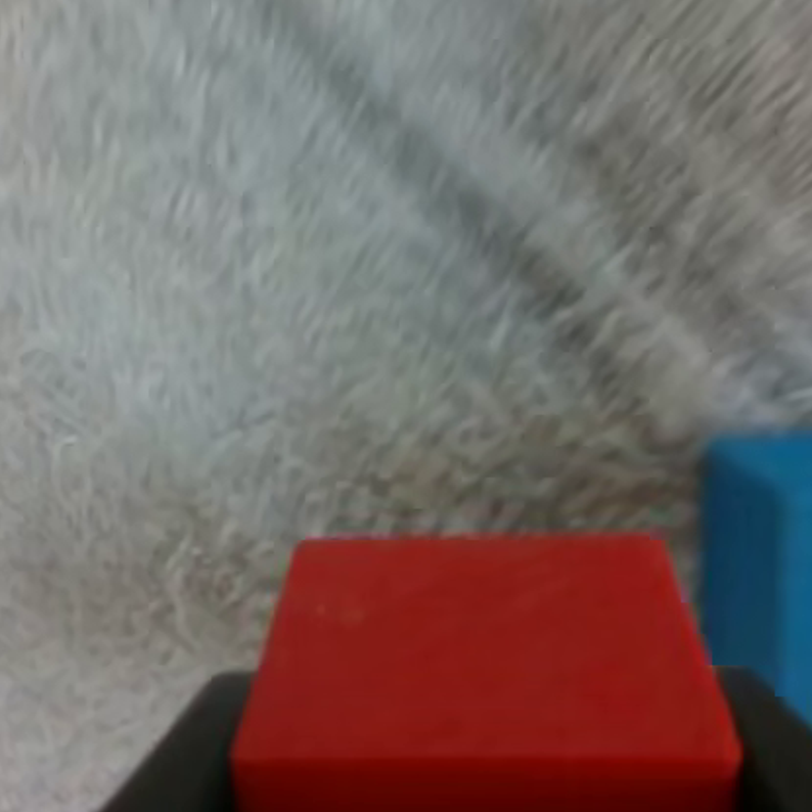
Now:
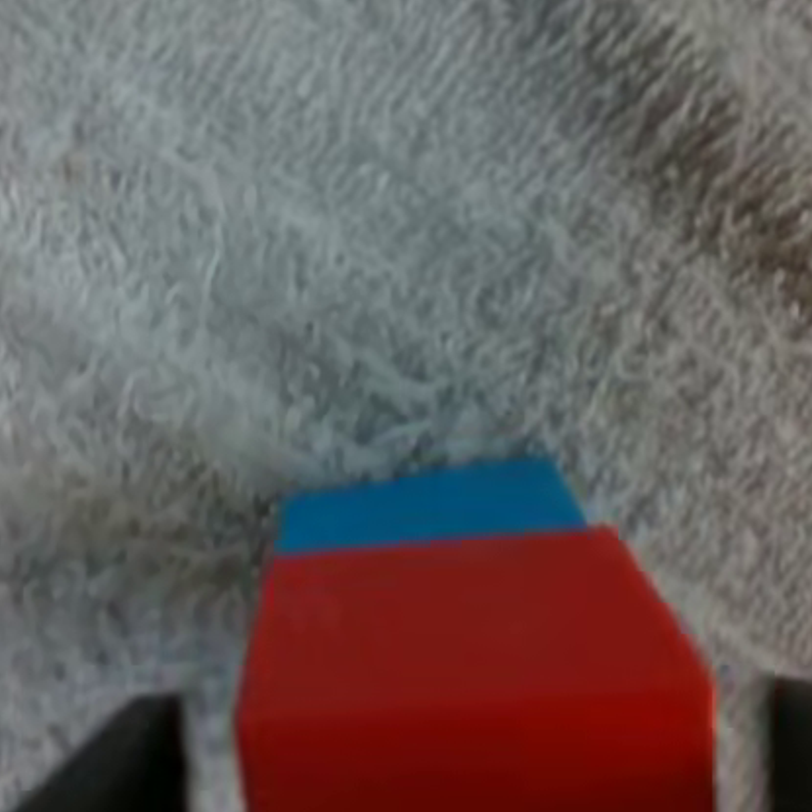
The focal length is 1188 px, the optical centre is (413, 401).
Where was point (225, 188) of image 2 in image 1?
[710, 176]
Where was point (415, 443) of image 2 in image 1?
[811, 407]
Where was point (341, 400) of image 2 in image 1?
[764, 360]
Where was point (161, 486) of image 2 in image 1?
[604, 413]
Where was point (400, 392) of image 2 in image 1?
[811, 360]
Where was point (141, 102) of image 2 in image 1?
[663, 101]
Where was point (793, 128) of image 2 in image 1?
out of view
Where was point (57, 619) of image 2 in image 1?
[498, 514]
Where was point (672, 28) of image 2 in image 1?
out of view
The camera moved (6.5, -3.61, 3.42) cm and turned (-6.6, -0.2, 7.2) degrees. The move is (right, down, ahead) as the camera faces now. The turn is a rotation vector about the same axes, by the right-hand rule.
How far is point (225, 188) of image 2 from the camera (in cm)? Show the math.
Match in image 1: (710, 176)
Lens distortion: small
Without the rotation = (710, 176) rotated by (6.6, 0.2, -7.2) degrees = (683, -7)
Parallax in x = 683 − 225 = 458 px
Pixels from centre = 683 − 413 = 270 px
Depth = (focal length × move right − pixels from centre × move ahead) ÷ parallax = (1188 × 6.5 − 270 × 3.42) ÷ 458 = (7722 − 923.4) ÷ 458 = 6798.6 ÷ 458 = 14.8 cm
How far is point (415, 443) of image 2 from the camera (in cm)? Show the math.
Match in image 1: (811, 407)
Lens distortion: small
Without the rotation = (811, 407) rotated by (6.6, 0.2, -7.2) degrees = (808, 219)
Parallax in x = 808 − 415 = 393 px
Pixels from centre = 808 − 413 = 395 px
Depth = (focal length × move right − pixels from centre × move ahead) ÷ parallax = (1188 × 6.5 − 395 × 3.42) ÷ 393 = (7722 − 1350.9) ÷ 393 = 6371.1 ÷ 393 = 16.2 cm
